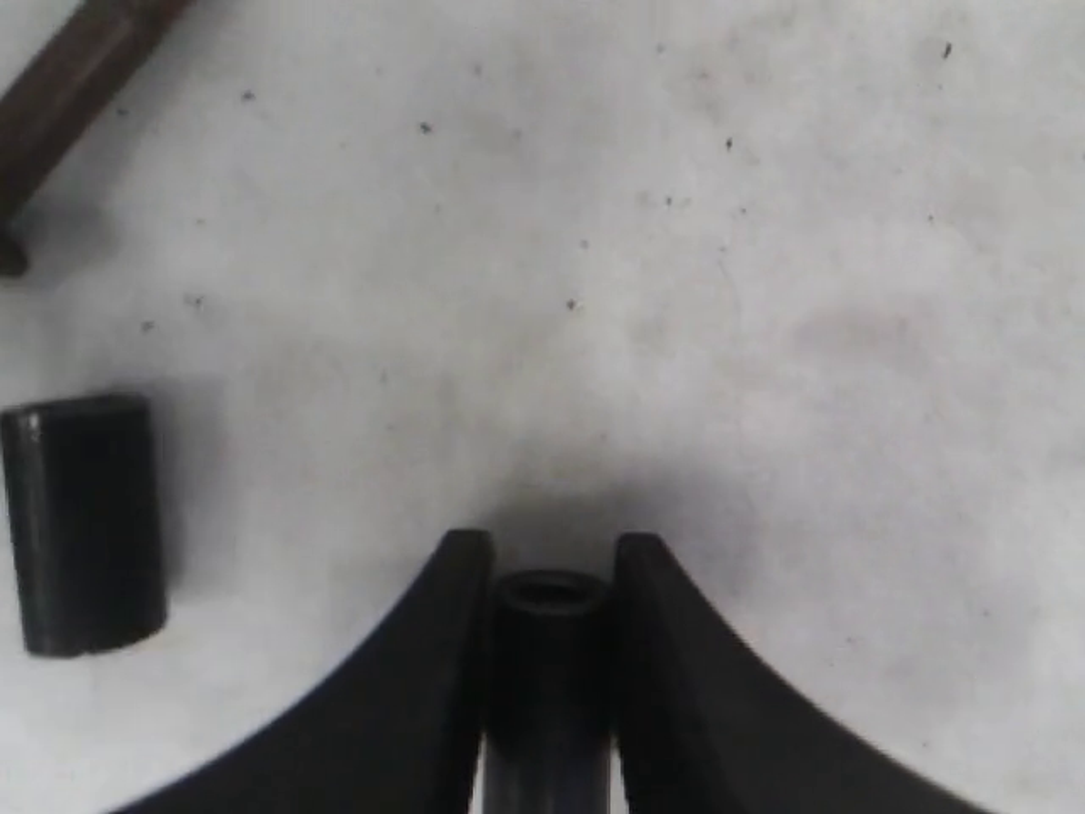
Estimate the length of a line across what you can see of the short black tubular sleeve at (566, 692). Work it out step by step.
Real size: about 1.5 cm
Opposite edges: (491, 690), (608, 694)
Size in the image = sqrt((608 - 491)^2 + (694 - 690)^2) = 117 px
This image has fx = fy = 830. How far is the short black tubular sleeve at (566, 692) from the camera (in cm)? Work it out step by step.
Distance from the camera = focal length * real size / size in the image = 830 * 1.5 / 117 = 10.6 cm
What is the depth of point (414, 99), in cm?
11.7
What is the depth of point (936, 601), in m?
0.132
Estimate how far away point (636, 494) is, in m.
0.128
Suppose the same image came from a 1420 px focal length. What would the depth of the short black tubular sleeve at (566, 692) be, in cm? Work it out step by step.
Distance from the camera = focal length * real size / size in the image = 1420 * 1.5 / 117 = 18.2 cm
